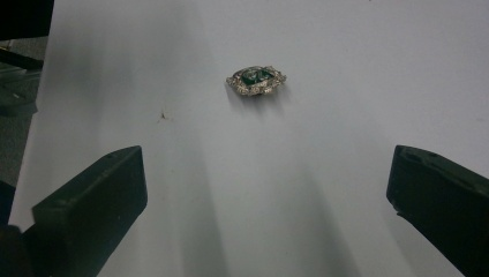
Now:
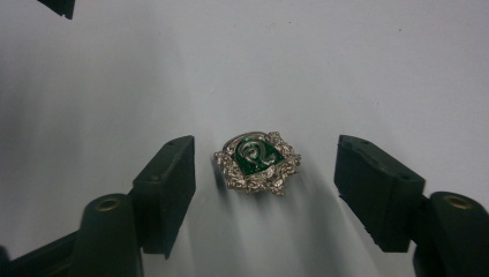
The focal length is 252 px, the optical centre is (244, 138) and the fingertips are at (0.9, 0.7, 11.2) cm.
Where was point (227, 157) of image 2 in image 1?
[236, 79]
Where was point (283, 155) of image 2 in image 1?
[274, 76]
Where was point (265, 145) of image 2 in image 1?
[262, 71]
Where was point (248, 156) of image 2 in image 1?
[250, 77]
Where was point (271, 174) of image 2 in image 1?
[265, 84]
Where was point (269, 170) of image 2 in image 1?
[263, 82]
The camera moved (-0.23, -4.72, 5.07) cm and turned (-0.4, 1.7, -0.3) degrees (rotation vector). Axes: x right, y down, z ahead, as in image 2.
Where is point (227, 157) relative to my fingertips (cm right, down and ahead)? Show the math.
Match in image 1: (236, 79)
Lens distortion: small
With the camera's turn undone = (236, 79) rotated by (0.4, -1.7, 0.3) degrees = (229, 77)
Parallax in y = 77 - 157 = -80 px
Pixels from centre = 77 - 138 = -61 px
Depth = (focal length * move down - pixels from centre * move ahead) / parallax = (252 * (-4.72) - (-61) * 5.07) / (-80) = (-1189.44 - (-309.27)) / (-80) = -880.17 / (-80) = 11.0 cm
Right of the camera = (x - centre x) * depth / focal length = (227 - 244) * 11.0 / 252 = -0.7 cm
Down from the camera = (y - centre y) * depth / focal length = (157 - 138) * 11.0 / 252 = 0.8 cm
Offset = (right, down, depth) - fingertips = (-0.7, 0.8, 11.0) - (0.9, 0.7, 11.2) = (-1.6, 0.1, -0.2) cm
If I closed now, would that point be between the fingertips? yes
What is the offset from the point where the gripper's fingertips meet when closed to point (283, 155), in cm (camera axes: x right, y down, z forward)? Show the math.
Match in image 1: (274, 76)
Lens distortion: small
With the camera's turn undone = (274, 76) rotated by (0.4, -1.7, 0.3) degrees = (267, 74)
Parallax in y = 74 - 155 = -81 px
Pixels from centre = 74 - 138 = -64 px
Depth = (focal length * move down - pixels from centre * move ahead) / parallax = (252 * (-4.72) - (-64) * 5.07) / (-81) = (-1189.44 - (-324.48)) / (-81) = -864.96 / (-81) = 10.7 cm
Right of the camera = (x - centre x) * depth / focal length = (283 - 244) * 10.7 / 252 = 1.7 cm
Down from the camera = (y - centre y) * depth / focal length = (155 - 138) * 10.7 / 252 = 0.7 cm
Offset = (right, down, depth) - fingertips = (1.7, 0.7, 10.7) - (0.9, 0.7, 11.2) = (0.8, 0.0, -0.5) cm
If I closed now, would that point be between the fingertips? yes
